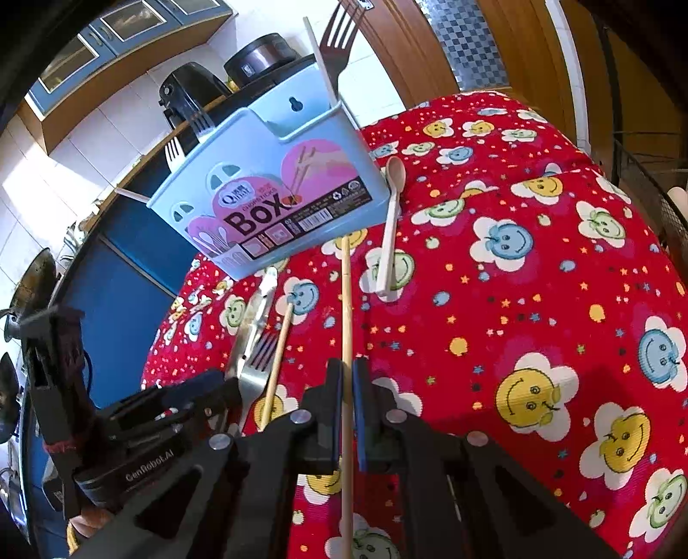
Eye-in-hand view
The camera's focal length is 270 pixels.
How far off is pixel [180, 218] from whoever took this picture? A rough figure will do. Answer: around 198 mm
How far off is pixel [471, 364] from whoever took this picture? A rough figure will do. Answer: around 110 mm
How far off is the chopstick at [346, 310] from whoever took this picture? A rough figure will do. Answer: around 145 mm
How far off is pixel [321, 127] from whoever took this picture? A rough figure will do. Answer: around 148 mm
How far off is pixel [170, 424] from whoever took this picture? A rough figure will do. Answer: around 116 mm
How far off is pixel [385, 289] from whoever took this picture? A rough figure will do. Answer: around 146 mm
